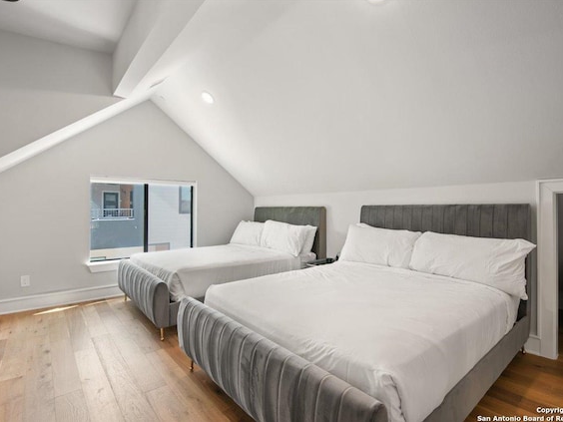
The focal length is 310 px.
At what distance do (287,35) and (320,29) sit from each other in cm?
27

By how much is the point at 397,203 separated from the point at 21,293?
14.0ft

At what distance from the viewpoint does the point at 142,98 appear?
3.59 meters

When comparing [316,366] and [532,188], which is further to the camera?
[532,188]

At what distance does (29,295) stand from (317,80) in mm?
3805

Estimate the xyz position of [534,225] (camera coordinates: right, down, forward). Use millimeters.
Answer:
(2011, 118, 2496)

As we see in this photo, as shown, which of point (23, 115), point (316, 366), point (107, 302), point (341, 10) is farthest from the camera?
point (107, 302)

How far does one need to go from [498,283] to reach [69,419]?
2851mm

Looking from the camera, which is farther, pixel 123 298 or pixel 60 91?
pixel 123 298

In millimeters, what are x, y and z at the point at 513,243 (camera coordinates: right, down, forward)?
(1703, 241, 2300)

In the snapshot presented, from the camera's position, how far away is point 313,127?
9.92 ft

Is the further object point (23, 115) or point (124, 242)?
point (124, 242)

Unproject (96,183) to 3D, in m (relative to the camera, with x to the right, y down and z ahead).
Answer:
(-2.39, -0.36, 3.88)

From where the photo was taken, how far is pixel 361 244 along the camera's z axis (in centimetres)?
316

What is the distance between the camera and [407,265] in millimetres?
2807

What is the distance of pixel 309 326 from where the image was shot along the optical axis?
1543 millimetres

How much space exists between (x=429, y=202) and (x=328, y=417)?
2.55 m

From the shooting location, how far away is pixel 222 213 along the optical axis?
4.90 meters

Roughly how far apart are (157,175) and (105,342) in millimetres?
2322

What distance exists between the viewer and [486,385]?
1.74 meters

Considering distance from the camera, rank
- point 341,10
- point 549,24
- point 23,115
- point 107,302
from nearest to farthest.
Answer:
point 549,24 < point 341,10 < point 23,115 < point 107,302

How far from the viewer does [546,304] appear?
2446 mm

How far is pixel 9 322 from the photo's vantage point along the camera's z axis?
3018mm
